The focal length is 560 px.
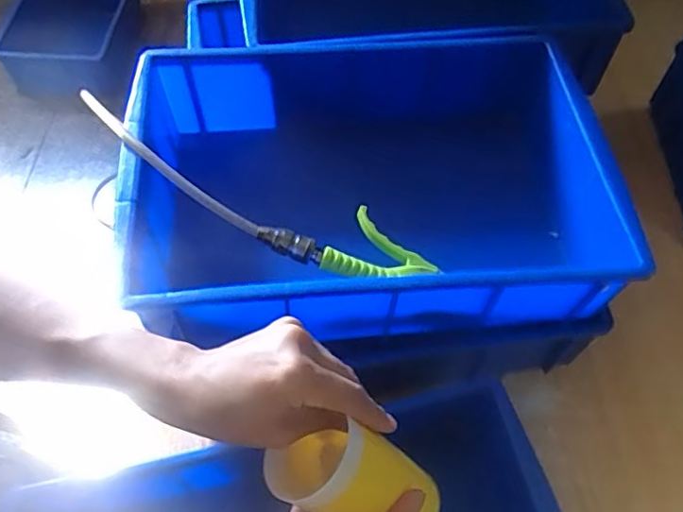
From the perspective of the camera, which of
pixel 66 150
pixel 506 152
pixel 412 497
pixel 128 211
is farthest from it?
pixel 66 150

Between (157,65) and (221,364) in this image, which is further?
(157,65)

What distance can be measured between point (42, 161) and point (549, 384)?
5.119 feet

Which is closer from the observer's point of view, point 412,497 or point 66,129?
point 412,497

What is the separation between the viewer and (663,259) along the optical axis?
616 mm

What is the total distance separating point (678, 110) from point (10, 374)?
793 mm

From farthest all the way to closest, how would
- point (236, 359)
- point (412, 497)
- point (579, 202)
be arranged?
point (579, 202) → point (412, 497) → point (236, 359)

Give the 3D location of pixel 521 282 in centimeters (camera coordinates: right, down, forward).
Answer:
(13.5, 2.0, 41.5)

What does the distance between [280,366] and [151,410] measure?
87mm

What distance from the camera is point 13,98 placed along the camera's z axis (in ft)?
5.473

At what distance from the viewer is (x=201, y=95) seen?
1.841 feet

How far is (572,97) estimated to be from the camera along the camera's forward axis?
518 millimetres

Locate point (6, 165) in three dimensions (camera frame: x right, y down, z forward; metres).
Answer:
(-0.960, -0.258, 1.637)

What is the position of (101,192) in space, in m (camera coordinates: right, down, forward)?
(-0.673, -0.179, 1.597)

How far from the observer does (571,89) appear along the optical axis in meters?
0.521

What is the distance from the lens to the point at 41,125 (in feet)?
5.406

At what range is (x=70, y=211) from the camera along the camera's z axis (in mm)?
1592

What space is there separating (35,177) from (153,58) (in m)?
1.307

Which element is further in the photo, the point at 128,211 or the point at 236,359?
the point at 128,211

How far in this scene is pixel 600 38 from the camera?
56.0 cm

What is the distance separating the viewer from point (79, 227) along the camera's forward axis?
157.3 cm

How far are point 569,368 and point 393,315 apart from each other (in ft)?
0.775

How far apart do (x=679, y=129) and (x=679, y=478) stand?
436 millimetres
